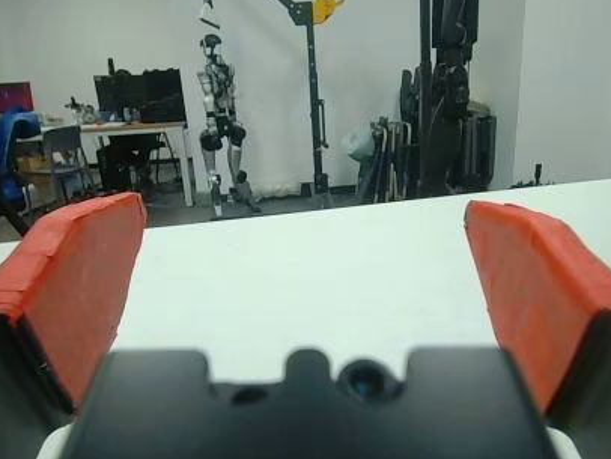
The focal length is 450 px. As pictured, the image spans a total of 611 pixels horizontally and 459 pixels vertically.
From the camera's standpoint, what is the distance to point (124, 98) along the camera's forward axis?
9.336ft

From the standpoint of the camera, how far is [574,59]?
71.10 inches

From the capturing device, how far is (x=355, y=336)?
0.318 meters

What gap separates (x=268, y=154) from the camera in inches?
101.90

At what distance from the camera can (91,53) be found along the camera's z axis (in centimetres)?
343.5

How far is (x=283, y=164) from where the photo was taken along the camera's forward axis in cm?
260.1

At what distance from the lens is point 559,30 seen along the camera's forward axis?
5.847ft

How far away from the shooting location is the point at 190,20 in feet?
7.821

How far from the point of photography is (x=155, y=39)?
11.110 ft
